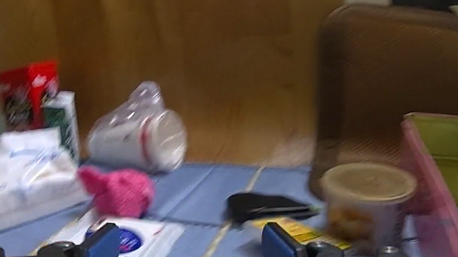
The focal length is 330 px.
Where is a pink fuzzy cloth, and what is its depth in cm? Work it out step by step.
Pixel: (124, 193)
Edge pixels: (87, 190), (154, 195)
Apparent span = sqrt((154 - 87)^2 + (195 - 190)^2) = 67 px
Real span ≈ 7.2 cm
Distance = focal length * real span / apparent span = 330 * 7.2 / 67 = 35.5 cm
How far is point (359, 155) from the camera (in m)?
0.415
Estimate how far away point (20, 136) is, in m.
0.380
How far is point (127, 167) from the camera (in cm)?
49.0
